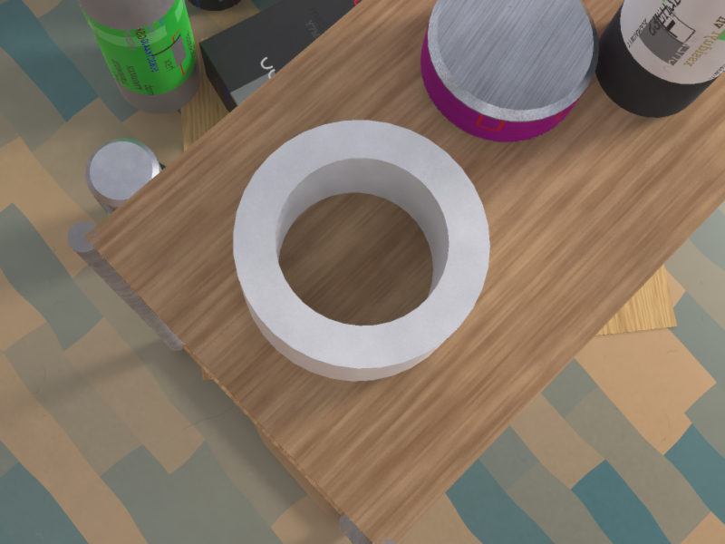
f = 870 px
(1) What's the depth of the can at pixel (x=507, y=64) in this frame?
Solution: 16.5 inches
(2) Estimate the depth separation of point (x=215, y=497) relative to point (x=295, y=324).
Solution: 13.5 inches
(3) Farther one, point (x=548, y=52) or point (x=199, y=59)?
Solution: point (x=199, y=59)
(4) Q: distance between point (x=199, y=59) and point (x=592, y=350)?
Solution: 17.3 inches
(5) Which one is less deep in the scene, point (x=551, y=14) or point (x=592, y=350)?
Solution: point (x=551, y=14)
